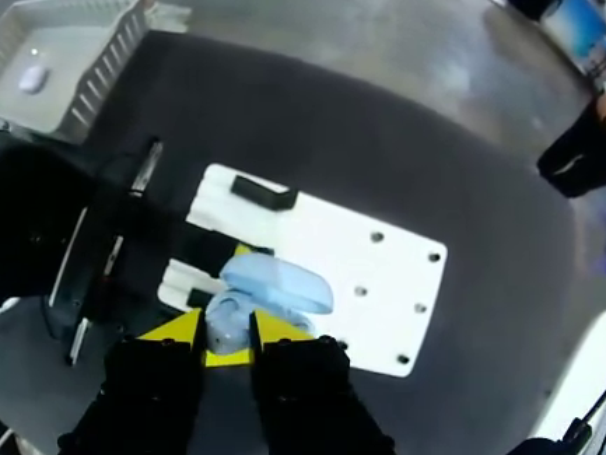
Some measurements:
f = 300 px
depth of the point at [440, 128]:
36.5 cm
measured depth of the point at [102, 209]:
11.9 cm
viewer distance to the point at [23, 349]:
22.9 cm
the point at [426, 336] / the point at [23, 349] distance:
50.6 cm
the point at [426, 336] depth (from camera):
31.7 cm
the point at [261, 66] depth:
33.9 cm
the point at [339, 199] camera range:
32.5 cm
